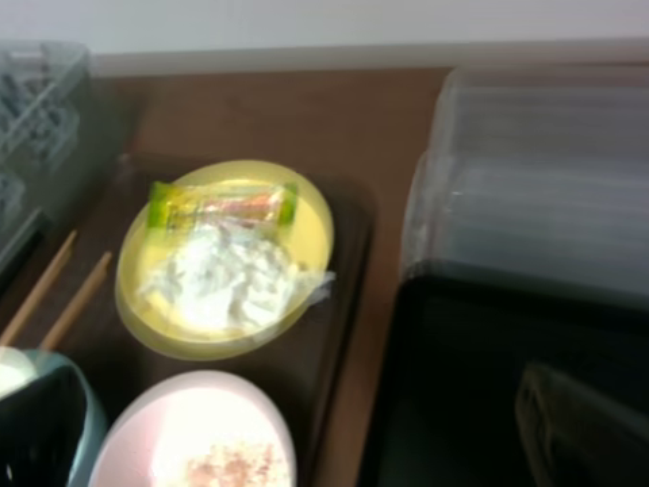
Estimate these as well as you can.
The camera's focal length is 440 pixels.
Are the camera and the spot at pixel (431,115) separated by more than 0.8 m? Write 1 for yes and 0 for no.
0

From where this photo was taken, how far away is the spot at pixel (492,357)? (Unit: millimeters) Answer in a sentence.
The camera sees the spot at pixel (492,357) at a depth of 313 mm.

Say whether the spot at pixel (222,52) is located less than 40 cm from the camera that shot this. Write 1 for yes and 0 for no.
0

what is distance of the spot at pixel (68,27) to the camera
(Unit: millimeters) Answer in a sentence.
The spot at pixel (68,27) is at a depth of 583 mm.

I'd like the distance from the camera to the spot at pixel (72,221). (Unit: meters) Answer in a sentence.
From the lens, the spot at pixel (72,221) is about 0.426 m away.

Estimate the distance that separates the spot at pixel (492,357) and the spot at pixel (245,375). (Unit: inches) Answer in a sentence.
The estimated distance from the spot at pixel (245,375) to the spot at pixel (492,357) is 6.9 in.

